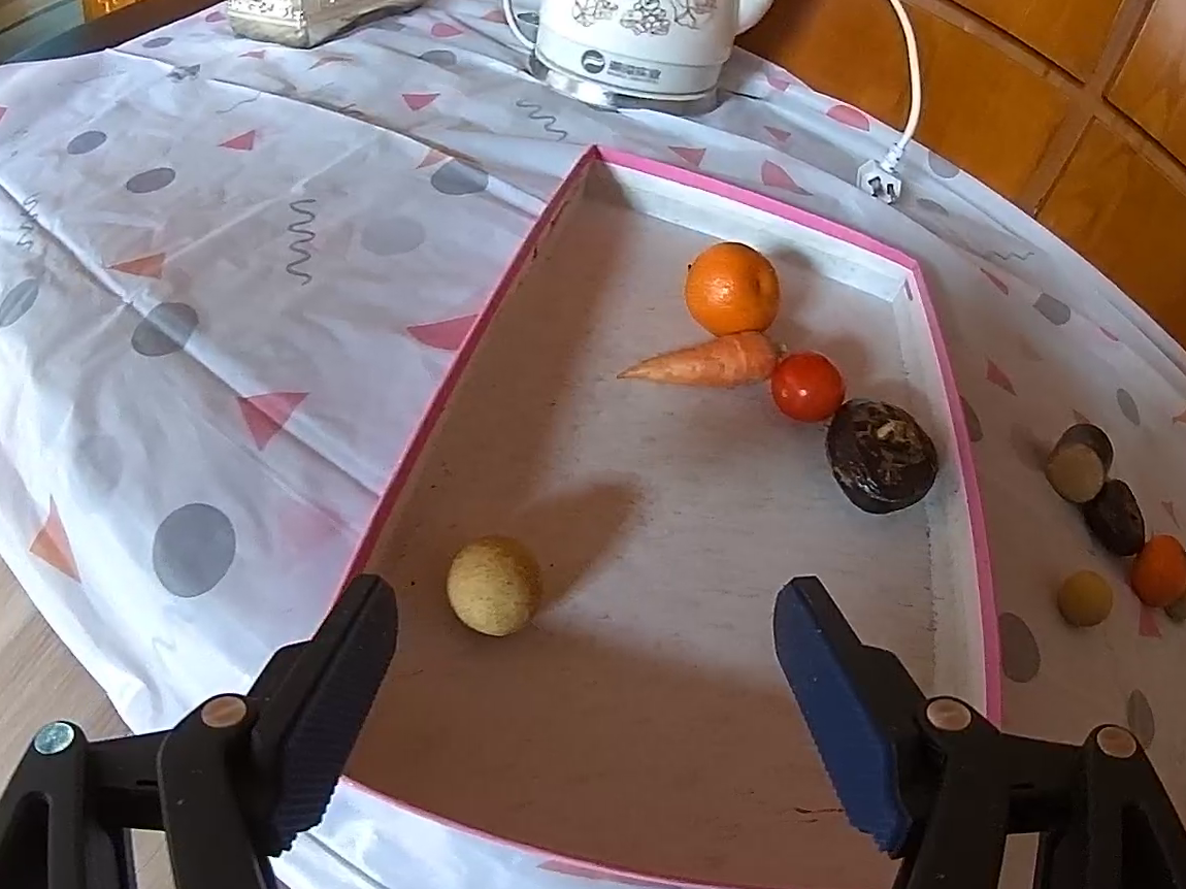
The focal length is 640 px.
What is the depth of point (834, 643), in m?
0.089
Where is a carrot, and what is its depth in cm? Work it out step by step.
Location: (703, 358)
Opposite edges: (619, 378), (779, 352)
Size in pixels = √((779 − 619)² + (378 − 352)²) = 162 px
Physical size ≈ 6.3 cm
Distance from the camera = focal length × physical size / size in pixels = 640 × 6.3 / 162 = 24.9 cm
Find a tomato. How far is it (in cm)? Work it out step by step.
Location: (809, 388)
Opposite edges: (806, 351), (806, 422)
Size in pixels = 422 − 351 = 71 px
Physical size ≈ 2.7 cm
Distance from the camera = focal length × physical size / size in pixels = 640 × 2.7 / 71 = 24.3 cm
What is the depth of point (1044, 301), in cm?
35.0
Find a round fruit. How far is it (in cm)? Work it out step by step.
Location: (495, 586)
Opposite edges: (485, 635), (501, 538)
Size in pixels = √((501 − 485)² + (635 − 538)²) = 98 px
Physical size ≈ 2.6 cm
Distance from the camera = focal length × physical size / size in pixels = 640 × 2.6 / 98 = 17.0 cm
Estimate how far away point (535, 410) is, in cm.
22.0
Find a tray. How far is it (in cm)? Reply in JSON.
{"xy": [476, 355], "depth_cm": 21.1}
